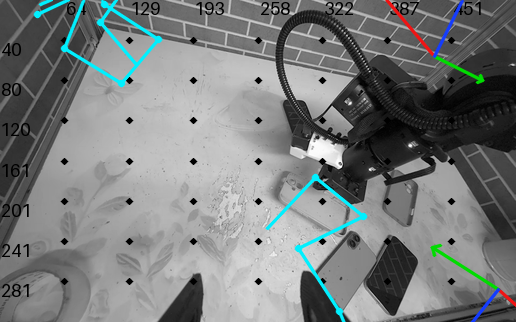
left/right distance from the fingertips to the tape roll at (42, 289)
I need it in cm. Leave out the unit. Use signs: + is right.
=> -29.5
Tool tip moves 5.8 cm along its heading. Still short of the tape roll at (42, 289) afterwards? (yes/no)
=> Yes.
